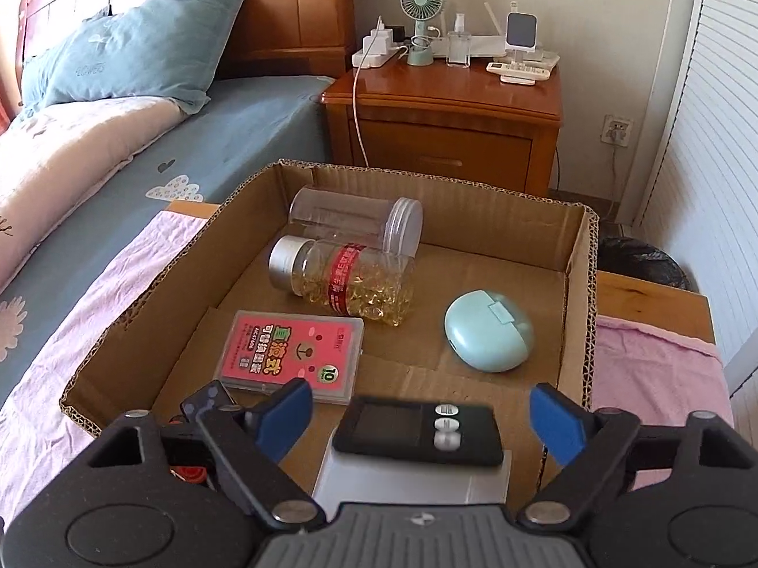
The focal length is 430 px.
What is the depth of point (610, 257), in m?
0.825
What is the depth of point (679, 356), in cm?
27.2
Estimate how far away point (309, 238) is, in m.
0.291
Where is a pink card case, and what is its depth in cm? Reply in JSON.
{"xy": [291, 354], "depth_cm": 24.7}
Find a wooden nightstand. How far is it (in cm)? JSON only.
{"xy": [449, 124], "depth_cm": 78.5}
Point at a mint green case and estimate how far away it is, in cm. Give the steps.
Pixel: (489, 331)
Opposite edges: (461, 359), (516, 304)
Size in the image = sqrt((516 - 461)**2 + (359 - 304)**2) = 78 px
Physical size ~ 4.8 cm
Distance = focal length * physical size / size in the image = 430 * 4.8 / 78 = 26.5 cm
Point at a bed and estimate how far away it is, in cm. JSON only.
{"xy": [121, 153], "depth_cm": 65.3}
